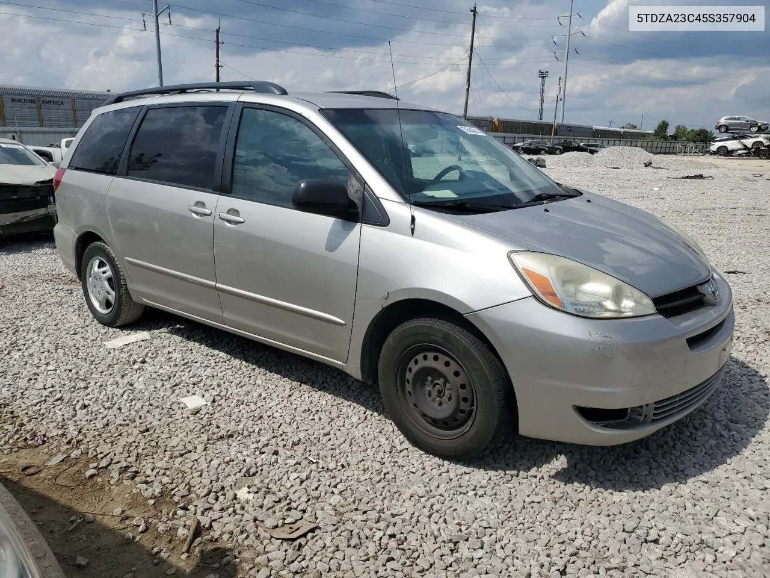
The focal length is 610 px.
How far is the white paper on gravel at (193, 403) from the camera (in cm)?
406.2
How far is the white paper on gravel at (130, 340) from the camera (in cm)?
514.5
